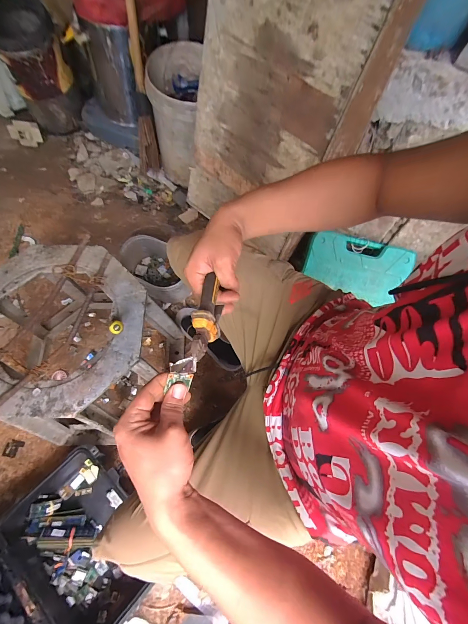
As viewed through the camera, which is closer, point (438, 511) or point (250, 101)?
point (438, 511)

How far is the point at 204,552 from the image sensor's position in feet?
0.69

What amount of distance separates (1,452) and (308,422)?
0.94 metres

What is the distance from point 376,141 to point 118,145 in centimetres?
110.5

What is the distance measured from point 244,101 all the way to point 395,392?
895mm

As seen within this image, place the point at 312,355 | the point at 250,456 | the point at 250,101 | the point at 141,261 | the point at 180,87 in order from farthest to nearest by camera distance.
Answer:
the point at 180,87 > the point at 141,261 > the point at 250,101 > the point at 250,456 > the point at 312,355

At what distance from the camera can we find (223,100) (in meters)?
0.88

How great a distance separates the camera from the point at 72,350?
891mm

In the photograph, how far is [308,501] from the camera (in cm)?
35.3

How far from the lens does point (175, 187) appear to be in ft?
4.38

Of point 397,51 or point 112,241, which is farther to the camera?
point 112,241

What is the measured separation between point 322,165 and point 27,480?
3.411 feet

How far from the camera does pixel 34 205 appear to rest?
1.15m

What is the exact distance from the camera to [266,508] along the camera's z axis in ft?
1.21

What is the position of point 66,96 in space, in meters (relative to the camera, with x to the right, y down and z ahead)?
(-0.734, -0.924, 1.245)

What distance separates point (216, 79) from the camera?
2.832 feet

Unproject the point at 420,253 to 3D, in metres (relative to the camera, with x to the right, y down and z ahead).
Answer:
(0.631, -0.189, 1.001)

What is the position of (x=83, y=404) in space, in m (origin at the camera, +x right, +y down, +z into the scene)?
(-0.293, 0.182, 0.498)

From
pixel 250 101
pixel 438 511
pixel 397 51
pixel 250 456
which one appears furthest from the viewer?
pixel 250 101

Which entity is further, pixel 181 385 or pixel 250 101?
pixel 250 101

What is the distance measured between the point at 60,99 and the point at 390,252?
1.49 metres

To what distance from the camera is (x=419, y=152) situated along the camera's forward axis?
13.20 inches

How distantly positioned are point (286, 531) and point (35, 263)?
2.424 ft
